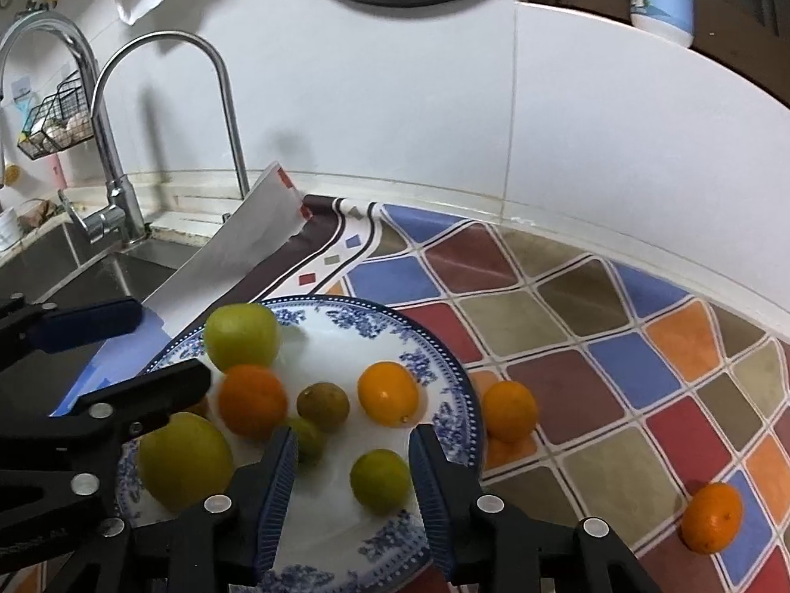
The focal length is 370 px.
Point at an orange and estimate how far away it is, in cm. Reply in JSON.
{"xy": [253, 400], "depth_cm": 17.5}
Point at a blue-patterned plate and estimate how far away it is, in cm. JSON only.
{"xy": [342, 556], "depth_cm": 14.3}
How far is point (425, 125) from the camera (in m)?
0.292
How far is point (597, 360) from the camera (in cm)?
23.0
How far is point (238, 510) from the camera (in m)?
0.075
